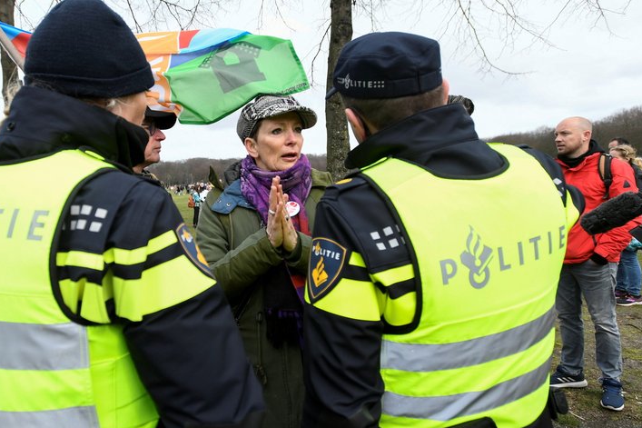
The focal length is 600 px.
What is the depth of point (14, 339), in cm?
107.9
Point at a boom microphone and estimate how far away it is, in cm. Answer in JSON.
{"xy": [617, 212], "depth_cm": 194.1}
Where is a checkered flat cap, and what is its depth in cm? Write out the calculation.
Location: (271, 111)
Opposite edges: (237, 119), (313, 110)
Apparent size = √((313 − 237)² + (119 − 110)²) = 77 px
Real size ≈ 24.5 cm
Depth = focal length × real size ÷ apparent size = 600 × 24.5 ÷ 77 = 190.9 cm
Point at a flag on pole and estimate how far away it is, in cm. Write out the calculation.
Location: (210, 70)
Opposite edges: (16, 48), (305, 78)
Apparent size = √((305 − 16)² + (78 − 48)²) = 291 px
Real size ≈ 125.9 cm
Depth = focal length × real size ÷ apparent size = 600 × 125.9 ÷ 291 = 259.6 cm
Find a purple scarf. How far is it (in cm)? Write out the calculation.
Location: (265, 178)
Opposite edges: (240, 185), (310, 182)
Apparent size = √((310 − 240)² + (185 − 182)²) = 70 px
Real size ≈ 21.7 cm
Depth = focal length × real size ÷ apparent size = 600 × 21.7 ÷ 70 = 186.0 cm
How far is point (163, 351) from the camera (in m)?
1.092
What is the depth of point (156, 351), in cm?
109.2
